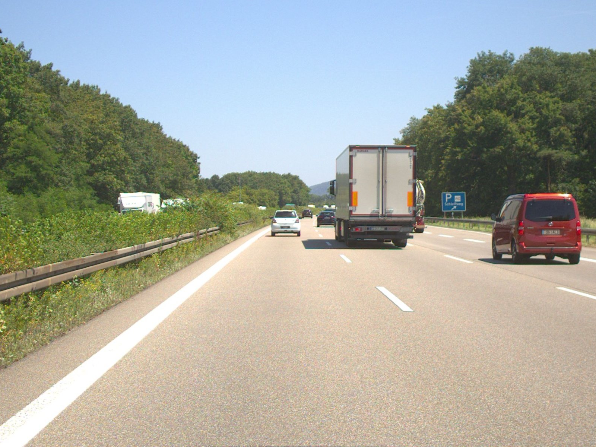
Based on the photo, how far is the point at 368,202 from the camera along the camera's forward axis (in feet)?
158

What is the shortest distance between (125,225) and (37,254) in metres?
12.5

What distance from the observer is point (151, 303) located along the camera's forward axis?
20.0 metres

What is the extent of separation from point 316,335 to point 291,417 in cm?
596

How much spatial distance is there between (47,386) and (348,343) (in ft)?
14.7

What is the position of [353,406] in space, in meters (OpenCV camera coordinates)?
(0.43, 1.41, 9.88)

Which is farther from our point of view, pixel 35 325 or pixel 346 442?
pixel 35 325

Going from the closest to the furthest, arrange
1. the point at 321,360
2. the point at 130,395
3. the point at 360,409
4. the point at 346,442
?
the point at 346,442 → the point at 360,409 → the point at 130,395 → the point at 321,360

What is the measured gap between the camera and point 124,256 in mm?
24883

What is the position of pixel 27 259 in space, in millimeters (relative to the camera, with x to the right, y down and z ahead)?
(-3342, 440, 15744)

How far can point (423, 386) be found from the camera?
10.9 metres

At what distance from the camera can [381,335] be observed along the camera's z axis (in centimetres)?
1523

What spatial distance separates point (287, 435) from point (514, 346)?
5997 mm

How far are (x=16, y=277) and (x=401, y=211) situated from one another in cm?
3370

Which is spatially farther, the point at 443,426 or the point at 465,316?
the point at 465,316

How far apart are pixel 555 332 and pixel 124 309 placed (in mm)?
6623

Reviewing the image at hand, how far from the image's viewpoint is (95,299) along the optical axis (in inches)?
724

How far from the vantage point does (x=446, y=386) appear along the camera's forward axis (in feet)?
36.1

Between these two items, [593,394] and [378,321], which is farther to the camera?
[378,321]

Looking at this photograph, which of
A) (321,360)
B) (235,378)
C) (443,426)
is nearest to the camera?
(443,426)

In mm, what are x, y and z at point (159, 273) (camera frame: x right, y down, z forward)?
(-3093, 1111, 28537)

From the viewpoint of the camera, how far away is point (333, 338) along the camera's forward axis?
14.9m

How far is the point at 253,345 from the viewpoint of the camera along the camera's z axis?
14.1m
